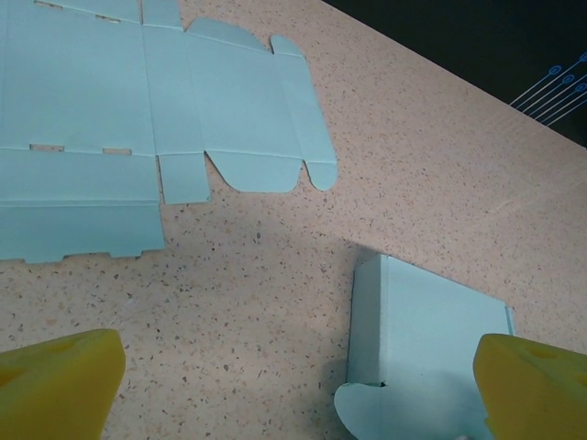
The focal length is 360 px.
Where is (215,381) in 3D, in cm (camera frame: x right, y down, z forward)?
(-5.1, 10.7, 23.4)

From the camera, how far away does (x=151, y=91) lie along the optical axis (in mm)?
310

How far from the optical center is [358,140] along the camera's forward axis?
1.357ft

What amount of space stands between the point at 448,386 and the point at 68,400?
268 mm

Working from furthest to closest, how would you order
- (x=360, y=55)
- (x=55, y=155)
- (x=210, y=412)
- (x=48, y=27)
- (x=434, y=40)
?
(x=434, y=40), (x=360, y=55), (x=48, y=27), (x=55, y=155), (x=210, y=412)

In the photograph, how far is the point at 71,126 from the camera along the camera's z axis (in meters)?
0.26

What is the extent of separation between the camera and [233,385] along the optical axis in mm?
238

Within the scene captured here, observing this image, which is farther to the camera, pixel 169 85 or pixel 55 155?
pixel 169 85

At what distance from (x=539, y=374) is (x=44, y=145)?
0.30 meters

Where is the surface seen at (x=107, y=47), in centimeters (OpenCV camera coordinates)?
(-16.3, -15.1, 30.9)

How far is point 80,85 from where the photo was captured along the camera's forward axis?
0.28 m

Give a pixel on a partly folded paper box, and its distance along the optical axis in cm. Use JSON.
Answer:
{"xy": [426, 344], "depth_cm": 27.5}

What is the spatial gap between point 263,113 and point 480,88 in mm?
478

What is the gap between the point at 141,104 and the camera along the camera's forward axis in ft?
0.98

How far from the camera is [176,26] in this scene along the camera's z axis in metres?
0.36

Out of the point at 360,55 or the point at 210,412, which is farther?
the point at 360,55

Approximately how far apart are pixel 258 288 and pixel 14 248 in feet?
0.52

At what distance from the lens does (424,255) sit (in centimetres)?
37.9
